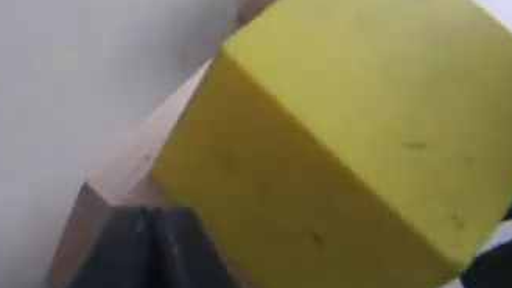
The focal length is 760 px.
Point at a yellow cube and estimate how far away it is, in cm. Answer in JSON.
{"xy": [355, 142], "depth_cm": 14.5}
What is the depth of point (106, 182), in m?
0.198
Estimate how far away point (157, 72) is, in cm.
31.3
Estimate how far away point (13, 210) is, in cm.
26.8
